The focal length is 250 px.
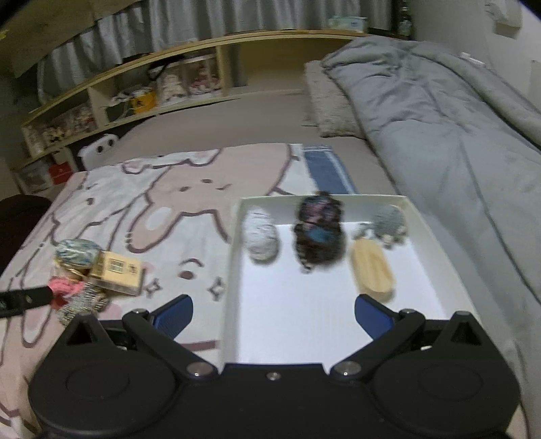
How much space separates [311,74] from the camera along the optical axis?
2.502 feet

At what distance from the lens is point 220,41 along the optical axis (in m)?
0.79

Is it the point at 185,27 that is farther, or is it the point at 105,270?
the point at 185,27

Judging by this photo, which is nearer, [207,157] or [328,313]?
[328,313]

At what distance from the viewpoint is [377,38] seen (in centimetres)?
59.9

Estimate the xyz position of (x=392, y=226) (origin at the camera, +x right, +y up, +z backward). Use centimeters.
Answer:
(16.8, 1.2, -33.6)

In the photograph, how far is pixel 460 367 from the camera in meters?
0.05

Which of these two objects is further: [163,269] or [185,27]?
[185,27]

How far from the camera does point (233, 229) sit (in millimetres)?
324

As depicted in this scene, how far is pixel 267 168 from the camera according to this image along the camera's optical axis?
514 millimetres

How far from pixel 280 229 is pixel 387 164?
300 millimetres

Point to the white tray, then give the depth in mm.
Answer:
(237, 270), 310 mm

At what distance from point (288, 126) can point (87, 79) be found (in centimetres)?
140.3

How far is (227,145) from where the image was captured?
66.1cm

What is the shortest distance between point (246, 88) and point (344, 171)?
0.88 m

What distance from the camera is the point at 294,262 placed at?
33.4cm

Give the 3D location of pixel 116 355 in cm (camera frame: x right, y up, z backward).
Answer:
(-4.4, -3.3, -5.3)

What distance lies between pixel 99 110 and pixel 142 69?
1.066ft
